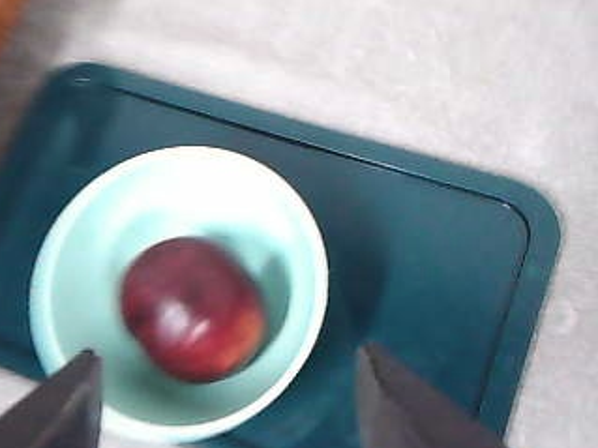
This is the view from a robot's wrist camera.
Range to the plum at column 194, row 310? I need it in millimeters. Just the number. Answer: 333
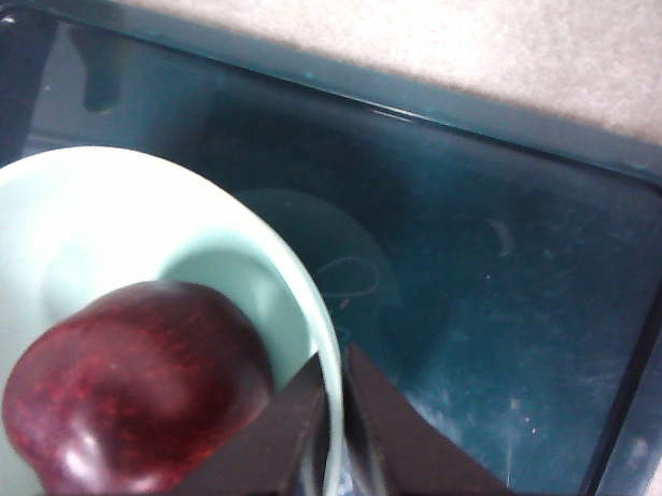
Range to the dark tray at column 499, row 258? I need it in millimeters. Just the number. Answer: 143
